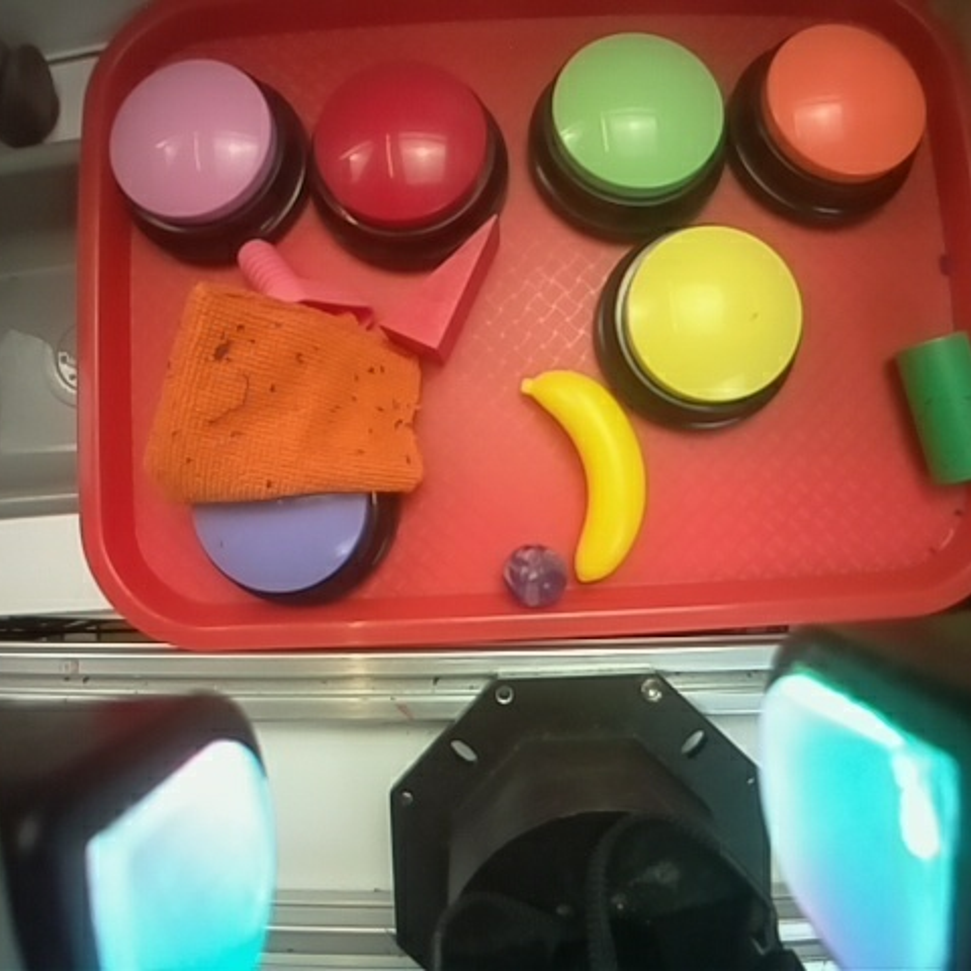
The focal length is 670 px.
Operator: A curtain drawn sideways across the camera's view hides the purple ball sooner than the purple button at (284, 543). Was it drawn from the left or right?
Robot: right
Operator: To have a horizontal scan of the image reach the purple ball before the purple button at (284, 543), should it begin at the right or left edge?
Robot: right
